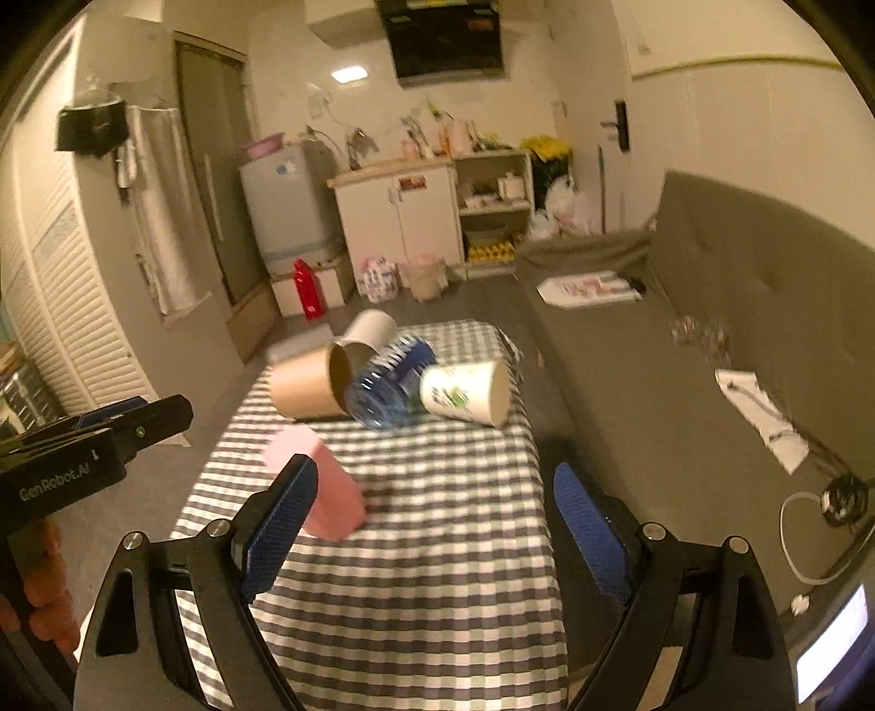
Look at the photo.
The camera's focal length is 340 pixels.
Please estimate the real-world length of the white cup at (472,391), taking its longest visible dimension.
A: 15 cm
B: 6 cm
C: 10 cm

C

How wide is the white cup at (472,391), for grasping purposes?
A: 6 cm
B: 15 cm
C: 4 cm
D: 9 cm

A

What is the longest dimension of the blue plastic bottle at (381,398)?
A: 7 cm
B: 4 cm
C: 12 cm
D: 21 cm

C

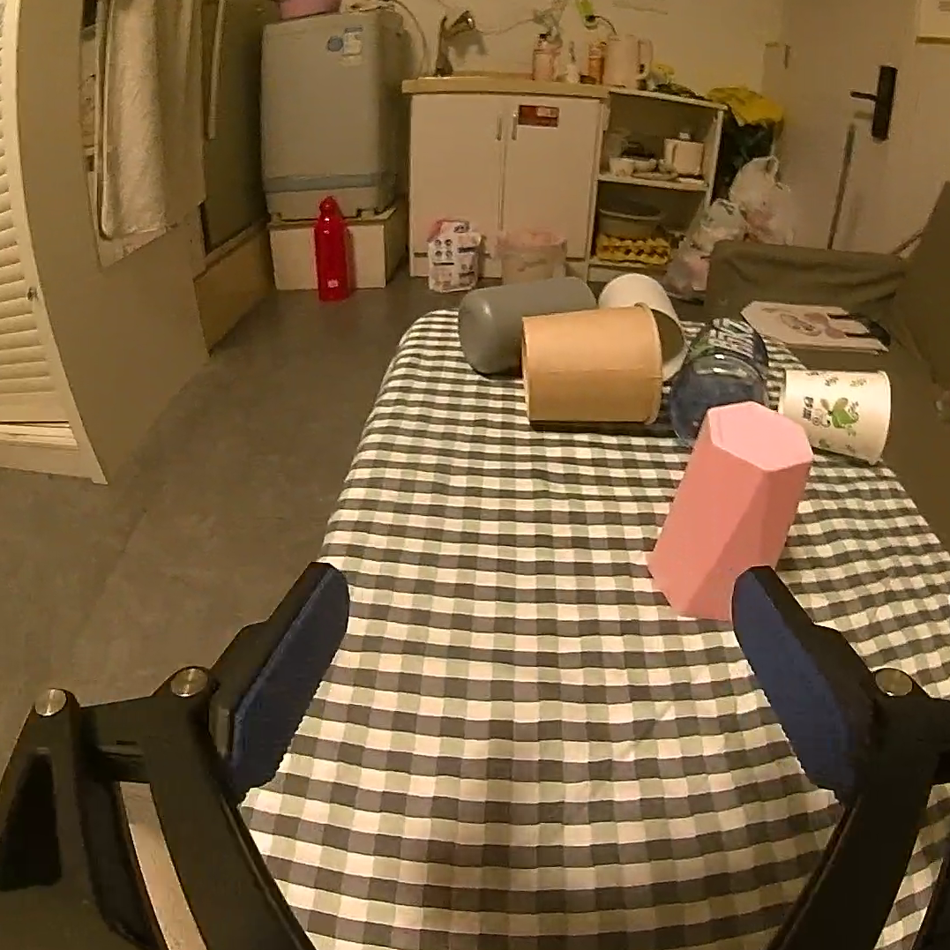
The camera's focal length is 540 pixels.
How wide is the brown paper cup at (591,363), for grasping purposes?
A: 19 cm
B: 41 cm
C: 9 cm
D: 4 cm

C

